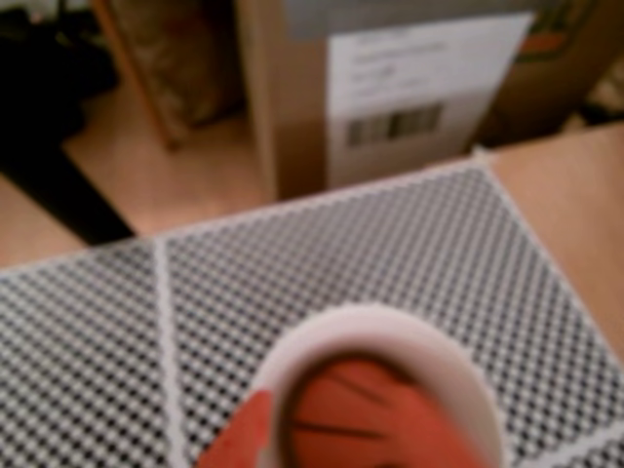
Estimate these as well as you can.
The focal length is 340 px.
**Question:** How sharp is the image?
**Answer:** The image is quite blurry and out of focus.

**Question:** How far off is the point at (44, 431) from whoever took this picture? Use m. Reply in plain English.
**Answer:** It's 0.187 metres away.

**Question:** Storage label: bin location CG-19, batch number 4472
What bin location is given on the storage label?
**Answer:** The bin location is CG-19.

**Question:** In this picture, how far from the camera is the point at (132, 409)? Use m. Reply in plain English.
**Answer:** Somewhere near 0.194 metres.

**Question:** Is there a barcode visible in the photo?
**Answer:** Yes, there is.

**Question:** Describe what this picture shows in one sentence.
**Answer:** A blurry close-up shows a round white container on a black-and-white patterned surface, with reddish-orange gripper fingers reaching into it and a cardboard box with a white label behind.

